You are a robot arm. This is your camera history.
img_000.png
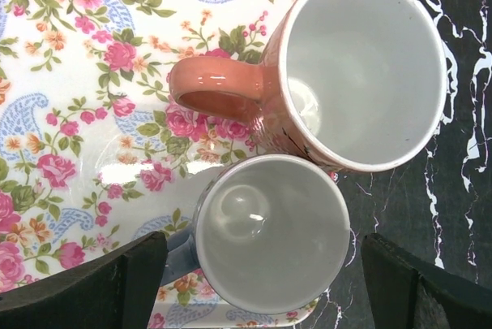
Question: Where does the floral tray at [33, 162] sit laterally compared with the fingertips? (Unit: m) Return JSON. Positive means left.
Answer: {"left_m": 0.130}

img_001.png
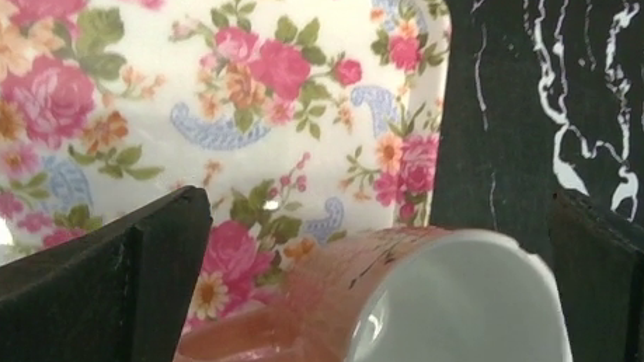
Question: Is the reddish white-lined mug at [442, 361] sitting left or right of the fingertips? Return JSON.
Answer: {"result": "right"}

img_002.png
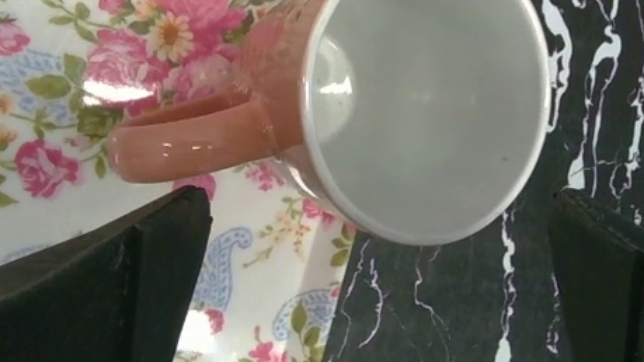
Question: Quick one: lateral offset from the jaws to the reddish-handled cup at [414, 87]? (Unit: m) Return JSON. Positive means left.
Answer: {"left_m": -0.012}

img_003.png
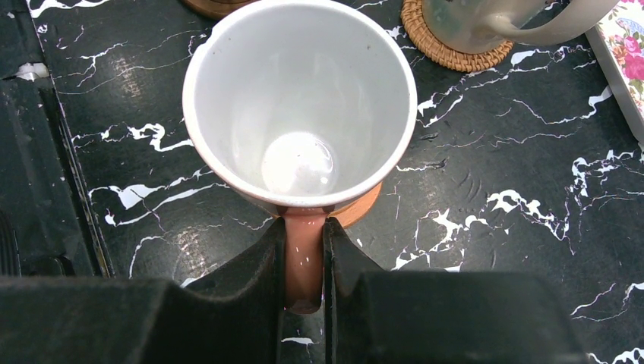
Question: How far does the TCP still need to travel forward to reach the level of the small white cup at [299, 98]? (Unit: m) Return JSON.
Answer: {"result_m": 0.050}

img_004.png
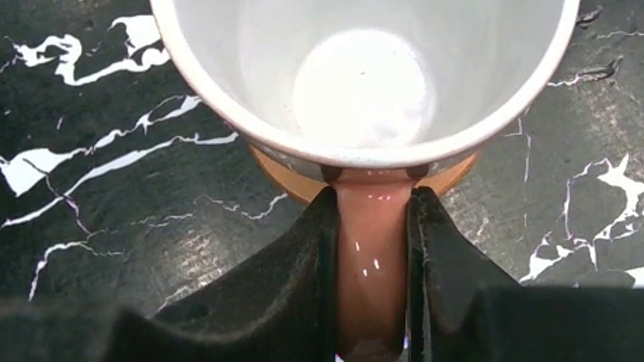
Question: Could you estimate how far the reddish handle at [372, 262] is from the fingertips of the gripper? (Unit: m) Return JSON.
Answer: {"result_m": 0.031}

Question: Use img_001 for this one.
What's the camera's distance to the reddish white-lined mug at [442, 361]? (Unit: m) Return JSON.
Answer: {"result_m": 0.231}

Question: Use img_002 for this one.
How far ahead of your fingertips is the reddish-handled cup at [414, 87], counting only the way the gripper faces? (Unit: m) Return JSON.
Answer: {"result_m": 0.074}

